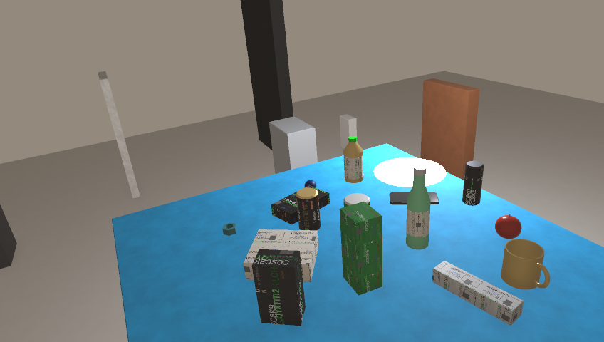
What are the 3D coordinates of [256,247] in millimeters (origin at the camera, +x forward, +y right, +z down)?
(1120, -120, 203)

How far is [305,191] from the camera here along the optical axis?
48.94 inches

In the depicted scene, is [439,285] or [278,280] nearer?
[278,280]

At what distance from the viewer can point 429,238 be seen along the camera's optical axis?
1.19 meters

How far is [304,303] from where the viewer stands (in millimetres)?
966

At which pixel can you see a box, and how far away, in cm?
[478,292], 91.9 cm

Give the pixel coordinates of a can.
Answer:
[472, 183]

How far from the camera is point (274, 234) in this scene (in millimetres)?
1173

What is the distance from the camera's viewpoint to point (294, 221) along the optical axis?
1314mm

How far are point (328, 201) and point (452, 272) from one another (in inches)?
20.25

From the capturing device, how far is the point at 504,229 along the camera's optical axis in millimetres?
1127

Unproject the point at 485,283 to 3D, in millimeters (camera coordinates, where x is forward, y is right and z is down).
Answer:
(941, 408, 251)

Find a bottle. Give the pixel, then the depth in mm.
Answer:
(418, 211), 1095 mm

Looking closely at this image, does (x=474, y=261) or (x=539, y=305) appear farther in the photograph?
(x=474, y=261)

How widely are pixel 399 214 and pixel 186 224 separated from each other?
2.228ft

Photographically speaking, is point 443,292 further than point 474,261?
No

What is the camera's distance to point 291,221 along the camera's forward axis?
1.30m

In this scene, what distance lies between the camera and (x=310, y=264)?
3.437ft

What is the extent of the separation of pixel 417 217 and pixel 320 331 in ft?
1.29

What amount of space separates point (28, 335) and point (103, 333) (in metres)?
0.41
